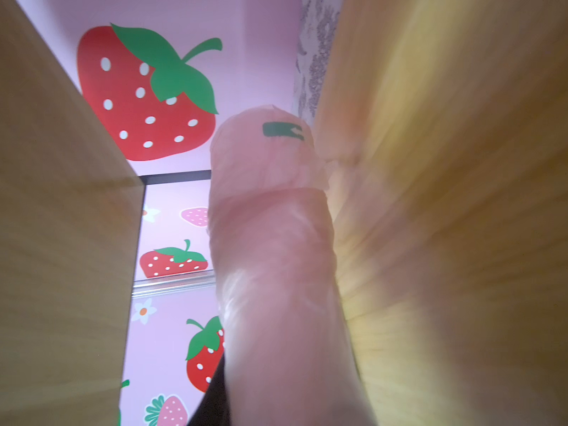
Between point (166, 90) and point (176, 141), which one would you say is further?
point (176, 141)

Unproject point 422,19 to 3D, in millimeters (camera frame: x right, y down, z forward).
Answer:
(45, -59, 78)

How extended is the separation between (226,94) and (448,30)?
0.298 meters

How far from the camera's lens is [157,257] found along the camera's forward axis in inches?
23.47

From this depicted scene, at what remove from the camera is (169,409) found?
0.534 meters

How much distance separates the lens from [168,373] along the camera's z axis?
1.872 feet

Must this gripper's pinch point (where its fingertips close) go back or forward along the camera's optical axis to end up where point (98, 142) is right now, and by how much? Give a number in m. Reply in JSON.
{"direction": "forward", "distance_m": 0.057}

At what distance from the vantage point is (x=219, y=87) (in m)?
0.311

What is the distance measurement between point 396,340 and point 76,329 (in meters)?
0.159

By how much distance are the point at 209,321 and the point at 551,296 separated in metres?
0.692

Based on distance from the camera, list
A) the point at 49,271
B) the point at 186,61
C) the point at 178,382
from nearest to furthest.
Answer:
1. the point at 49,271
2. the point at 186,61
3. the point at 178,382

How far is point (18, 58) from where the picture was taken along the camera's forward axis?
9.9cm

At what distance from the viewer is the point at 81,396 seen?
0.119 meters

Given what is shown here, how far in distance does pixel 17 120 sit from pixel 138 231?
0.366 feet

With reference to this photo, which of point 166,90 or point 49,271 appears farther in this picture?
point 166,90

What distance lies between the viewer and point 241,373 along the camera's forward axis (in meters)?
0.068

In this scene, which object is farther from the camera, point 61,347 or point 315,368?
point 61,347

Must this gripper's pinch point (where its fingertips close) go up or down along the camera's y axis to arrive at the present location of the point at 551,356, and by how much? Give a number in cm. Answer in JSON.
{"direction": "up", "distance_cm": 1.9}

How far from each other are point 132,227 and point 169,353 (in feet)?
1.782

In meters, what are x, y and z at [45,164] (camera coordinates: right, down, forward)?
(-0.114, -0.022, 0.110)

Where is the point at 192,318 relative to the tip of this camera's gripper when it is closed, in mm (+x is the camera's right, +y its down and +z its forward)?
(-245, 218, 546)

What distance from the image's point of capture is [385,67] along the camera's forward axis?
9.9cm

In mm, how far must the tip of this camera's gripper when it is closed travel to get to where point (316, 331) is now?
32

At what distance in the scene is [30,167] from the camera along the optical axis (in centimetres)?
10.1

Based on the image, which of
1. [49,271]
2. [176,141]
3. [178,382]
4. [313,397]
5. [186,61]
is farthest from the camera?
[178,382]

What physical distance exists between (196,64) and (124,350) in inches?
11.26

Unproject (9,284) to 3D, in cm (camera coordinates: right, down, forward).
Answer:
(-10.6, 2.6, 8.9)
